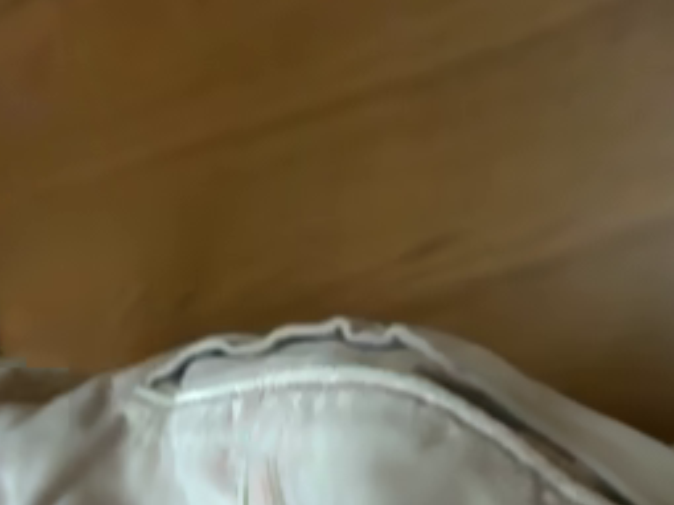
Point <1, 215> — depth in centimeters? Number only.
73.3
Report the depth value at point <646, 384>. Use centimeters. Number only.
38.4
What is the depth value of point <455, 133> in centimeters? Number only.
46.4
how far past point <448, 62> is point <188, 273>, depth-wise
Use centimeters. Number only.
11.3
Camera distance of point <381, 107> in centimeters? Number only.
49.6
